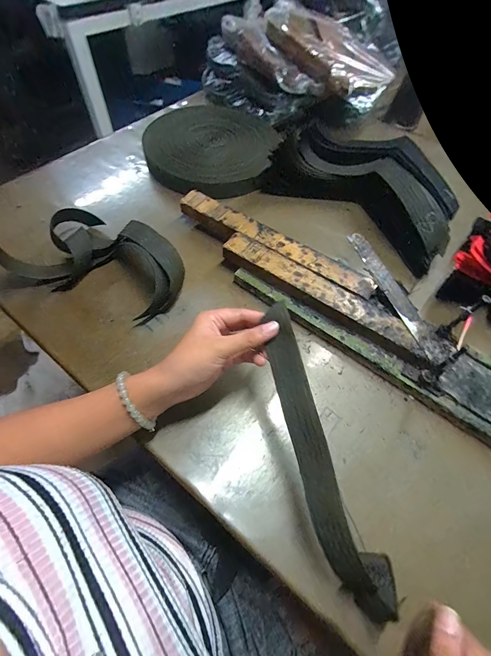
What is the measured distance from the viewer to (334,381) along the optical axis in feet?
1.281

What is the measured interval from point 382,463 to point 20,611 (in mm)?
327

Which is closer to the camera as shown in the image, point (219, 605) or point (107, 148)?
point (219, 605)

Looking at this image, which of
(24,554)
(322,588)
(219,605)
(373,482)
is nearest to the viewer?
(24,554)

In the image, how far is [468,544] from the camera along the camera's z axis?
312mm

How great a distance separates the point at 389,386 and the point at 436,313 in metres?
0.156

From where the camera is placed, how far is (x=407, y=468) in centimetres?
34.2

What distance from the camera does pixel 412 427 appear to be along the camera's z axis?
36.3 cm

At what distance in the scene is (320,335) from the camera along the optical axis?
41.6 cm

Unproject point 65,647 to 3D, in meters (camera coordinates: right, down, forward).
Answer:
(-0.083, 0.148, 0.142)

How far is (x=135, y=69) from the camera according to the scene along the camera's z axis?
1.589 meters

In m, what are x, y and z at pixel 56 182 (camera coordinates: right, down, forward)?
(-0.373, -0.289, 0.609)

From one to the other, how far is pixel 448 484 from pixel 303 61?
0.758 metres

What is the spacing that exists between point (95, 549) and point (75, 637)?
0.039 metres

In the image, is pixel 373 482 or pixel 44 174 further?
pixel 44 174

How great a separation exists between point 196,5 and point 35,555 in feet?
6.816

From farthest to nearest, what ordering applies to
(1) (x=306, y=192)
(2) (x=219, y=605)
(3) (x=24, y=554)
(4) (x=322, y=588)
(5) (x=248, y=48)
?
(5) (x=248, y=48)
(1) (x=306, y=192)
(2) (x=219, y=605)
(4) (x=322, y=588)
(3) (x=24, y=554)

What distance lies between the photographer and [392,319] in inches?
15.57

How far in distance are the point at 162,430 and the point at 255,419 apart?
10.6 cm

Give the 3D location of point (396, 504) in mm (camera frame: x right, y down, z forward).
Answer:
(158, 184, 322)

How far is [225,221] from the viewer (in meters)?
0.470

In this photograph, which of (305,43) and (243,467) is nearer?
(243,467)

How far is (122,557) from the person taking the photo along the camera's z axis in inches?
7.51
